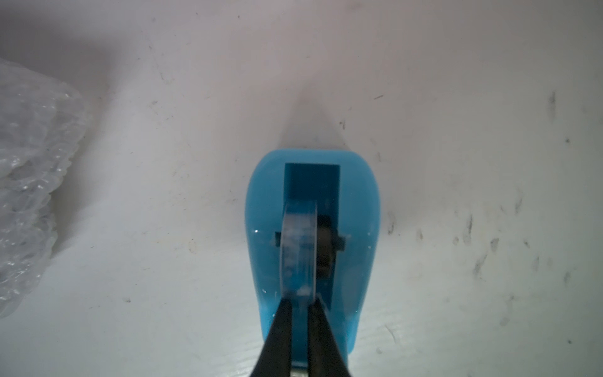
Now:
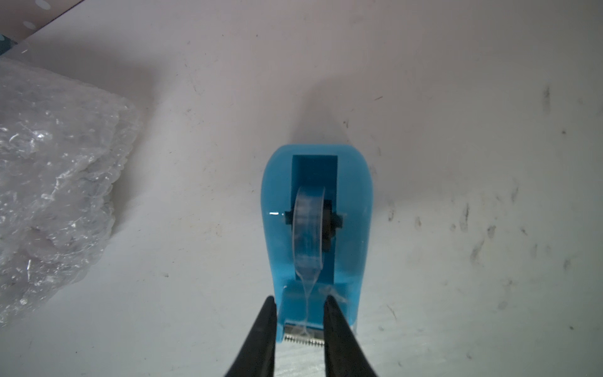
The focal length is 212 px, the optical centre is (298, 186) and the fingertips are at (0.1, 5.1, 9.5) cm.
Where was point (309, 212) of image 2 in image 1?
[304, 233]
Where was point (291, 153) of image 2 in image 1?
[284, 160]
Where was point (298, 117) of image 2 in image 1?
[287, 116]
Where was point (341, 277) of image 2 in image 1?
[339, 307]
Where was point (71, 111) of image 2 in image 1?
out of view
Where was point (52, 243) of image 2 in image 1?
out of view
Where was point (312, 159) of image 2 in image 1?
[307, 167]
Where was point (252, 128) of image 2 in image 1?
[232, 126]
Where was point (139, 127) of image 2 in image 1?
[89, 121]
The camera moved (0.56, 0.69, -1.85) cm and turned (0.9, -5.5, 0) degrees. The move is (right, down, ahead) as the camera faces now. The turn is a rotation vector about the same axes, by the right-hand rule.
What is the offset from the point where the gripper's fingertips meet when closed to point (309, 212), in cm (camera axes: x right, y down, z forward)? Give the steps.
Match in image 1: (304, 233)
Lens distortion: small
Corrected for the turn = (304, 233) rotated by (-0.9, 5.5, 0) degrees = (325, 237)
Shift in y = 237 - 212 = 25 px
Pixels from centre = 237 - 186 = 51 px
Depth = (focal length * move down - pixels from centre * move ahead) / shift = (212 * 0.69 - 51 * (-1.85)) / 25 = (146.28 - (-94.35)) / 25 = 240.63 / 25 = 9.6 cm
Right of the camera = (x - centre x) * depth / focal length = (309 - 298) * 9.6 / 212 = 0.5 cm
Down from the camera = (y - centre y) * depth / focal length = (212 - 186) * 9.6 / 212 = 1.2 cm
From the fingertips = (right, down, depth) - fingertips = (0.5, 1.2, 9.6) - (0.1, 5.1, 9.5) = (0.4, -3.9, 0.1) cm
Between the fingers? no
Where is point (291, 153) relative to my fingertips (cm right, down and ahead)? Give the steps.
Match in image 1: (284, 160)
Lens distortion: small
Corrected for the turn = (284, 160) rotated by (-0.9, 5.5, 0) degrees = (304, 163)
Shift in x = 304 - 291 = 13 px
Pixels from centre = 304 - 298 = 6 px
Depth = (focal length * move right - pixels from centre * move ahead) / shift = (212 * 0.56 - 6 * (-1.85)) / 13 = (118.72 - (-11.1)) / 13 = 129.82 / 13 = 10.0 cm
Right of the camera = (x - centre x) * depth / focal length = (291 - 298) * 10.0 / 212 = -0.3 cm
Down from the camera = (y - centre y) * depth / focal length = (153 - 186) * 10.0 / 212 = -1.6 cm
From the fingertips = (right, down, depth) - fingertips = (-0.3, -1.6, 10.0) - (0.1, 5.1, 9.5) = (-0.4, -6.7, 0.5) cm
Between the fingers? no
